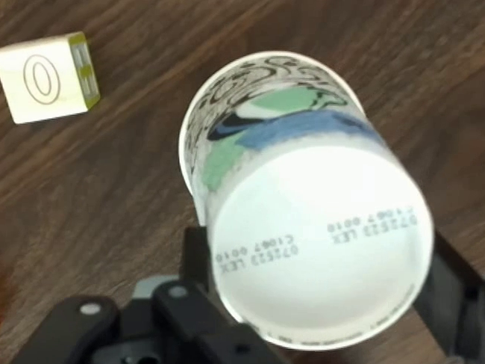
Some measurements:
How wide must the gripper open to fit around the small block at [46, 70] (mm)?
37 mm
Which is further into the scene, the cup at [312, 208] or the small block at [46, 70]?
The small block
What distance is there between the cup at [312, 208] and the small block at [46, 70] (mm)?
124 mm
